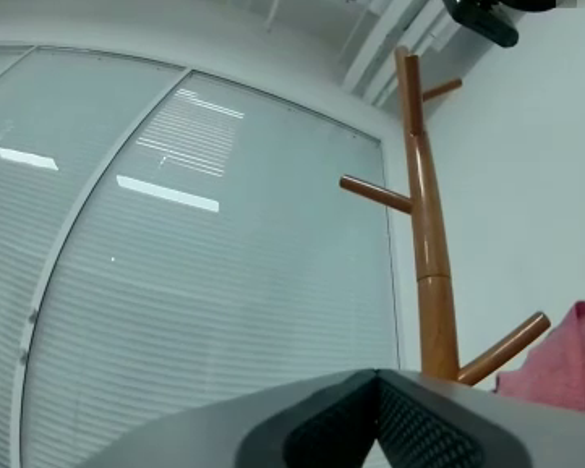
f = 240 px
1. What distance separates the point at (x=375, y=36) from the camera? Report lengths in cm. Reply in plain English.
103.2 cm, roughly.
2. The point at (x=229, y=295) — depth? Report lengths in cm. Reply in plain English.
Its depth is about 66.5 cm.
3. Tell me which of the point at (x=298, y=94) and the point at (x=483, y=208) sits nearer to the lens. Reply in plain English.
the point at (x=483, y=208)
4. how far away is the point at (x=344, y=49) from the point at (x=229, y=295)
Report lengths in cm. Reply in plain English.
The distance is about 161.2 cm.
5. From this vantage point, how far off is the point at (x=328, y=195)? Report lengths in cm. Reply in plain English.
Somewhere near 91.7 cm.
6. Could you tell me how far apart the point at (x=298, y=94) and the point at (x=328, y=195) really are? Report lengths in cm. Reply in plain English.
About 59.1 cm.
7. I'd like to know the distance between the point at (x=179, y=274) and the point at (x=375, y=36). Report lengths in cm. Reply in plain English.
Close to 135.4 cm.
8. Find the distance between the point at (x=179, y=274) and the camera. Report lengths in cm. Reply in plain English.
That's 65.4 cm.
